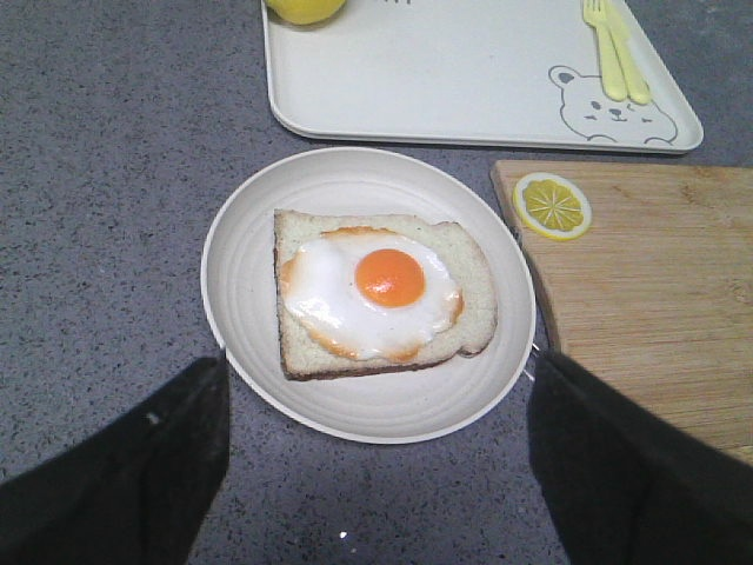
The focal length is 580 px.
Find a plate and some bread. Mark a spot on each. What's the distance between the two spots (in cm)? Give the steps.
Plate: pixel (408, 406), depth ≈ 31.8 cm
Bread: pixel (307, 361), depth ≈ 30.8 cm
Offset in the image plane ≈ 6.1 cm
Depth offset = 31.8 − 30.8 = 1.0 cm
Straight-line distance = √(offset in the image plane² + depth offset²) = √(6.1² + 1.0²) = 6.2 cm
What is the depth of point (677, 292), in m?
0.396
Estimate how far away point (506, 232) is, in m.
0.376
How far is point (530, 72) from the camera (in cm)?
52.3
